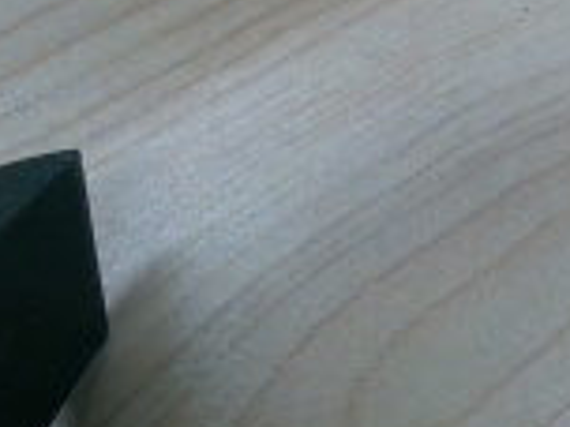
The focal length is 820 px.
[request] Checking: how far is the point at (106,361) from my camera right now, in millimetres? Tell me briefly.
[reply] The point at (106,361) has a depth from the camera of 77 millimetres.
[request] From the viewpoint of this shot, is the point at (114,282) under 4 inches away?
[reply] yes
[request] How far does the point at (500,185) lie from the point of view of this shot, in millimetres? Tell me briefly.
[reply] Seen from the camera, the point at (500,185) lies at a depth of 77 millimetres.
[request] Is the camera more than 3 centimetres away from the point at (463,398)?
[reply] yes
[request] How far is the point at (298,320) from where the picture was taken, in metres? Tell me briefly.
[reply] The camera is separated from the point at (298,320) by 0.075 metres.
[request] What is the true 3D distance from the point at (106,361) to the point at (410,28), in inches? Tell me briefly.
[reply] distance from the point at (106,361) to the point at (410,28) is roughly 1.7 inches
